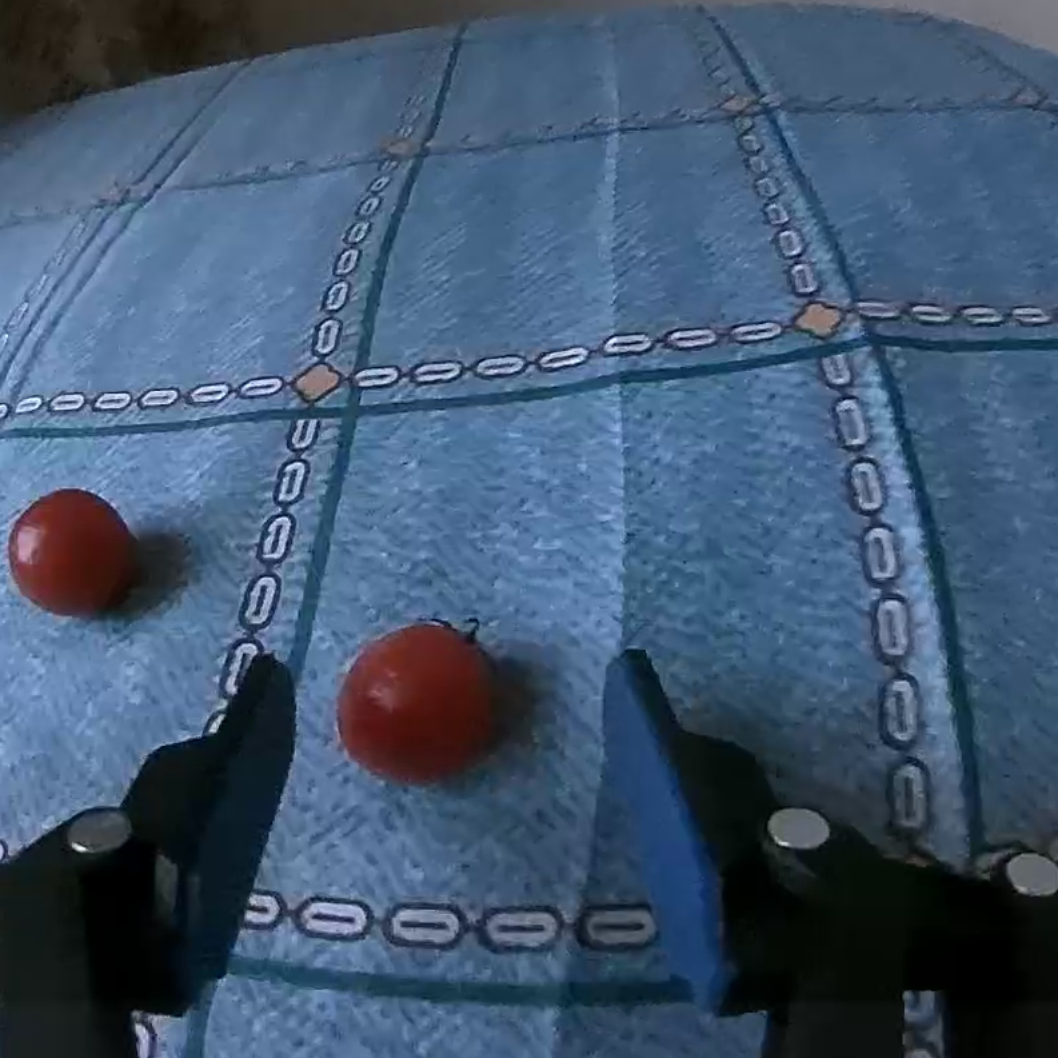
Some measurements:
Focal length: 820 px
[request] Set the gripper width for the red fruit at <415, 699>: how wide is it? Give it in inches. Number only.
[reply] 1
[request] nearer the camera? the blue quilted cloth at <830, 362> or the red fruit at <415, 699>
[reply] red fruit
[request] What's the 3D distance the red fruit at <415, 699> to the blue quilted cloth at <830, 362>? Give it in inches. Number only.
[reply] 5
